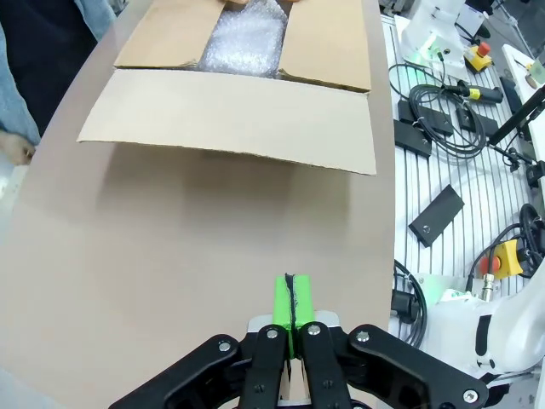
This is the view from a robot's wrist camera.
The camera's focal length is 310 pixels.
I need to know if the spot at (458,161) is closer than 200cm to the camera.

yes

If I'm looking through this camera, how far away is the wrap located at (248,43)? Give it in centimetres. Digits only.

42

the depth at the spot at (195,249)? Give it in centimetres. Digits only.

39

